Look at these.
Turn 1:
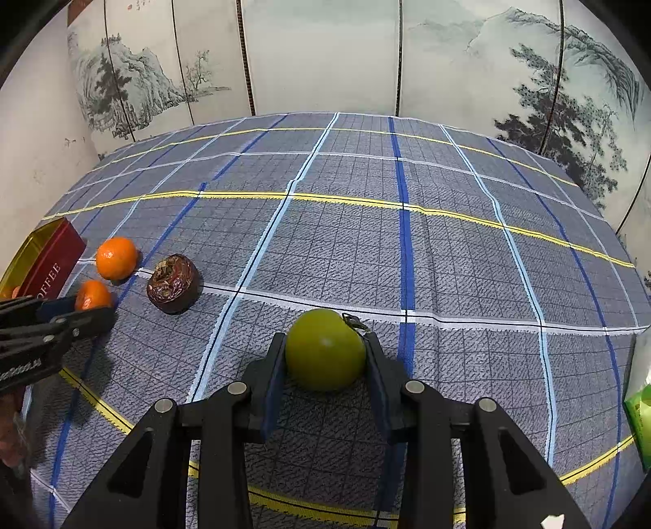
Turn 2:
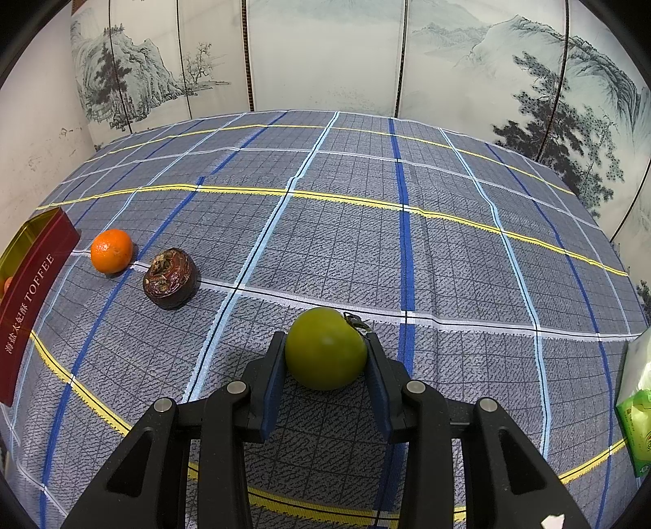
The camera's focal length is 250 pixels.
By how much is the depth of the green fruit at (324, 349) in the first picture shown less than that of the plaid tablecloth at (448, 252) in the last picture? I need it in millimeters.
77 mm.
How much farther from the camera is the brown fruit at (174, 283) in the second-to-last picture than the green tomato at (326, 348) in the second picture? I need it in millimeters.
43 mm.
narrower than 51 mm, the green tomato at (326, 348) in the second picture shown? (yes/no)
Yes.
